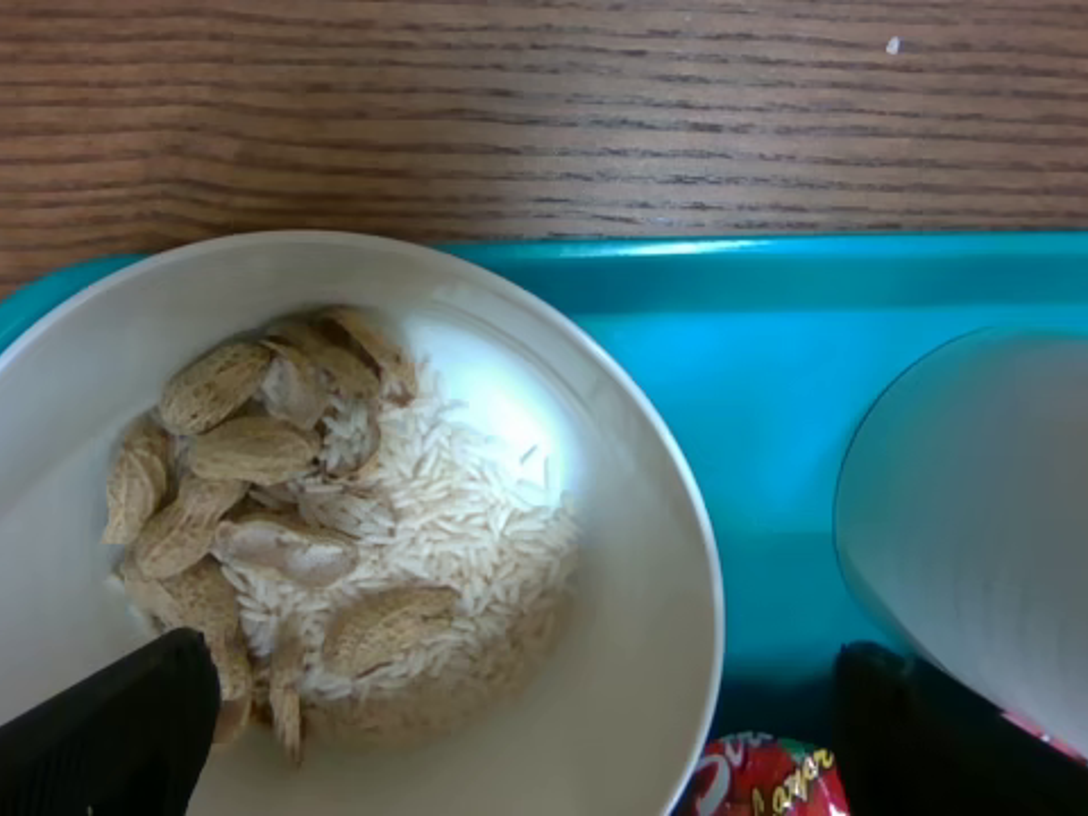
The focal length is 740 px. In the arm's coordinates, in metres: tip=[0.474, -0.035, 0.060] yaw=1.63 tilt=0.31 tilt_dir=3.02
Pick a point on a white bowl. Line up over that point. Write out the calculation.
White bowl: at (17, 622)
Spot straight below the gripper: (505, 537)
Error right in the image ≈ -0.082 m
Error up in the image ≈ -0.006 m
Image right, in the arm's axes = (cos(yaw), sin(yaw)) = (cos(1.63), sin(1.63)) = (-0.059, 0.998)
Image up, in the arm's axes = (-sin(yaw), cos(yaw)) = (-0.998, -0.059)
Move = error right × image right + error up × image up = -0.082 × (-0.059, 0.998) + (-0.006) × (-0.998, -0.059) = (0.011, -0.081) m
New position = tip + move = (0.474, -0.035) + (0.011, -0.081) = (0.485, -0.116) m
Distance to move = √(0.011² + (-0.081)²) = 0.082 m
Lined up before moving (within 0.02 m)? 0.082 ≥ 0.02, so no
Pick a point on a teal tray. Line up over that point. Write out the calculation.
Teal tray: at (778, 325)
Spot straight below the gripper: (505, 537)
Error right in the image ≈ 0.056 m
Error up in the image ≈ 0.043 m
Image right, in the arm's axes = (cos(yaw), sin(yaw)) = (cos(1.63), sin(1.63)) = (-0.059, 0.998)
Image up, in the arm's axes = (-sin(yaw), cos(yaw)) = (-0.998, -0.059)
Move = error right × image right + error up × image up = 0.056 × (-0.059, 0.998) + 0.043 × (-0.998, -0.059) = (-0.046, 0.053) m
New position = tip + move = (0.474, -0.035) + (-0.046, 0.053) = (0.428, 0.018) m
Distance to move = √((-0.046)² + 0.053²) = 0.070 m
Lined up before moving (within 0.02 m)? 0.070 ≥ 0.02, so no
